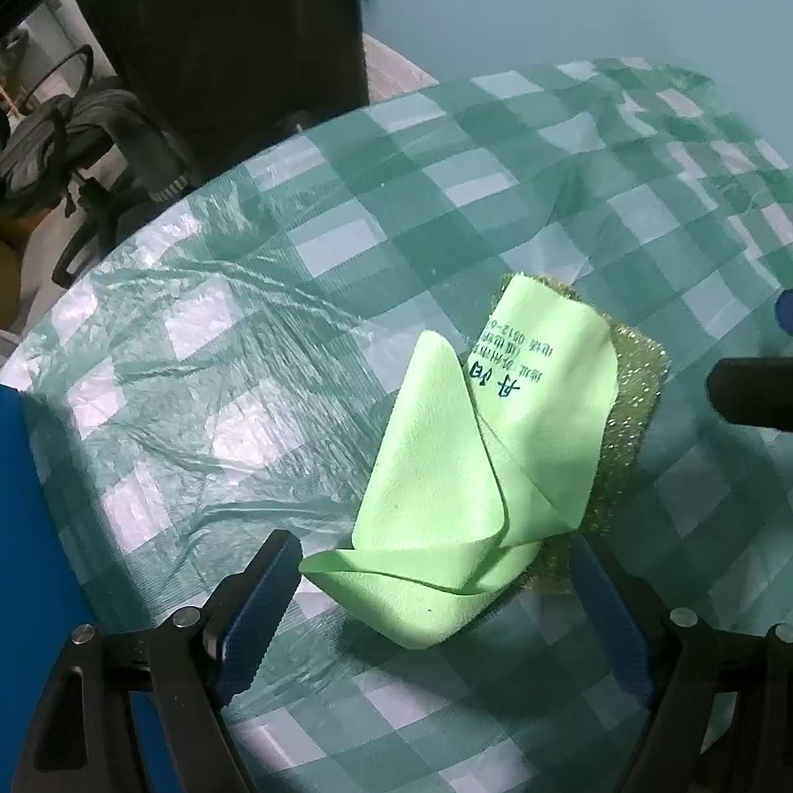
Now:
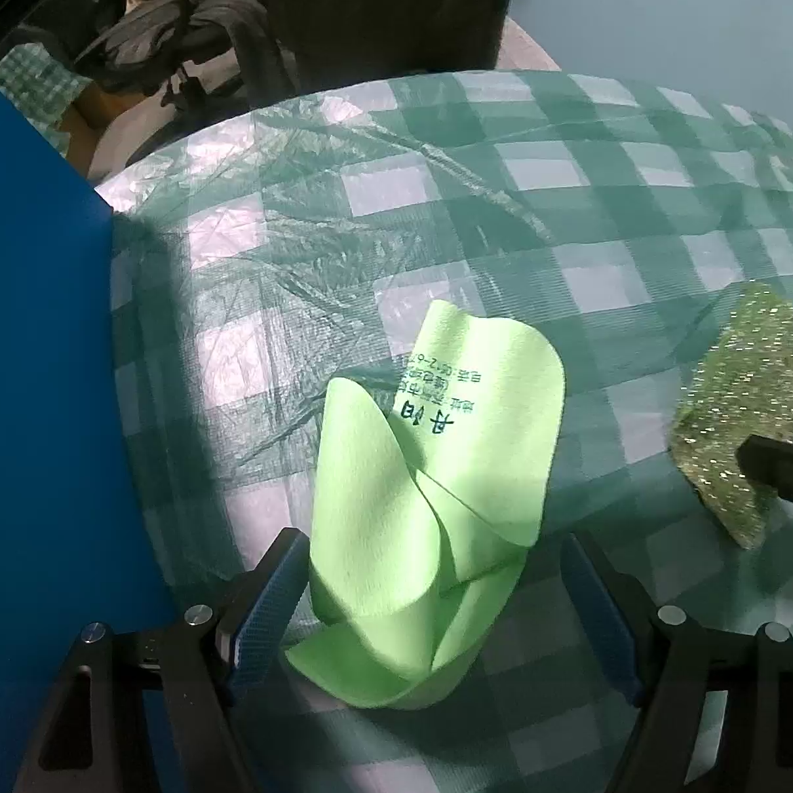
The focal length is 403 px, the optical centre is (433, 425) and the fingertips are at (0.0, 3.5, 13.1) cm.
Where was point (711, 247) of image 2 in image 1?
[542, 249]
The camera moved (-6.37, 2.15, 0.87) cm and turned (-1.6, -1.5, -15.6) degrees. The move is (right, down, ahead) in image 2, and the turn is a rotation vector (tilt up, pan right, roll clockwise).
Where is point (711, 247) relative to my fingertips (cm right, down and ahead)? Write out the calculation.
Match in image 1: (542, 249)
Lens distortion: too large to triangulate
Estimated depth ≈ 14.6 cm
Right of the camera ≈ 13.4 cm
Down from the camera ≈ -8.6 cm
From the fingertips = (right, down, depth) - fingertips = (13.4, -8.6, 14.6) - (0.0, 3.5, 13.1) = (13.4, -12.1, 1.5) cm
Would closing now pinch that exact spot? no
